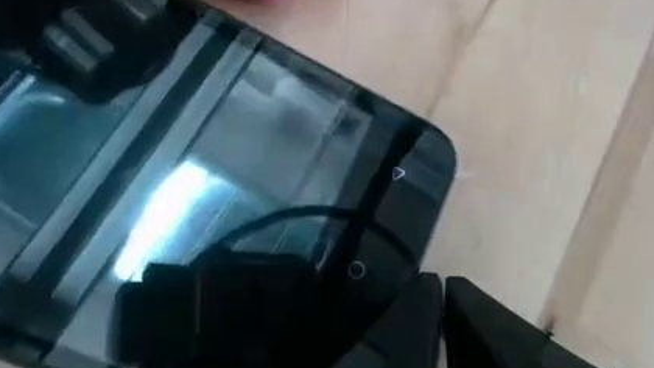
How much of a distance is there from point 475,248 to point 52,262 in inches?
3.71

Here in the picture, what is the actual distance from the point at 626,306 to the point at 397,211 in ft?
0.239

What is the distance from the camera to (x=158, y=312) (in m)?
0.105

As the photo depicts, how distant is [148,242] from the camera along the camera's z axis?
4.30 inches

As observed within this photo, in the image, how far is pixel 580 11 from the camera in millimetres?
154

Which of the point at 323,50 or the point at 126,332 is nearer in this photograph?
the point at 126,332

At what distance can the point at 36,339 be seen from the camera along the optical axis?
0.102 m

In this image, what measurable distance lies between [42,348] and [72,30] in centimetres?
6.8

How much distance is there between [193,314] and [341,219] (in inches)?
1.46

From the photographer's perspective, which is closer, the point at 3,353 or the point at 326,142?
the point at 3,353

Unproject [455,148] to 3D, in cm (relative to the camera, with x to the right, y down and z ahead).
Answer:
(3.3, -0.9, 12.7)

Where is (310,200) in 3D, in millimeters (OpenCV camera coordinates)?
(-3, 4, 116)

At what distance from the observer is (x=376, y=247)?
11.5cm

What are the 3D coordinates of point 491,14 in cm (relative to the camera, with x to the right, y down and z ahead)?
(4.9, -5.0, 14.8)

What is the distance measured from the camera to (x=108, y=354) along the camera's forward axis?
0.334ft

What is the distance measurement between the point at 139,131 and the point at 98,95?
12 millimetres

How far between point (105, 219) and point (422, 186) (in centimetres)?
7.0

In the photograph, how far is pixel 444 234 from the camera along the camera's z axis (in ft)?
0.411

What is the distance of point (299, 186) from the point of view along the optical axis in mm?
117

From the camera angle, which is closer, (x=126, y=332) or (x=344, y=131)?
(x=126, y=332)

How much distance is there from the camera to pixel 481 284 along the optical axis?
12.2cm
